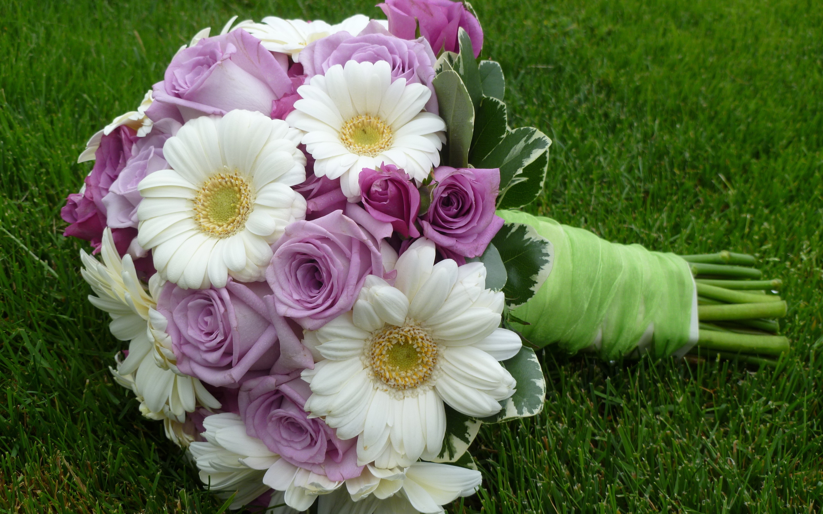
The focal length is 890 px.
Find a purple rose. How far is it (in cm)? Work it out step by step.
Position in the image: (230, 334)
Edge pixels: (157, 309), (312, 360)
Apparent size = √((312 - 157)² + (360 - 309)²) = 163 px
Actual size ≈ 6.4 cm
Distance = focal length × actual size / apparent size = 890 × 6.4 / 163 = 34.9 cm
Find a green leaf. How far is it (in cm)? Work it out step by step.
Position in the image: (455, 116)
Edge pixels: (448, 70), (463, 167)
Apparent size = √((463 - 448)² + (167 - 70)²) = 98 px
Actual size ≈ 4.2 cm
Distance = focal length × actual size / apparent size = 890 × 4.2 / 98 = 38.1 cm
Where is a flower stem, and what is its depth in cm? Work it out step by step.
Position in the image: (742, 342)
Edge pixels: (698, 339), (788, 346)
Apparent size = √((788 - 698)² + (346 - 339)²) = 90 px
Actual size ≈ 5.1 cm
Distance = focal length × actual size / apparent size = 890 × 5.1 / 90 = 50.4 cm
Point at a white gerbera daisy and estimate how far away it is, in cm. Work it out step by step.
Position in the image: (411, 358)
Edge pixels: (342, 438), (484, 267)
Apparent size = √((484 - 342)² + (438 - 267)²) = 222 px
Actual size ≈ 8.8 cm
Distance = focal length × actual size / apparent size = 890 × 8.8 / 222 = 35.3 cm
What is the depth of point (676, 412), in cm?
46.4
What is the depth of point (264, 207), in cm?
35.2
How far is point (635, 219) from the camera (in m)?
0.589
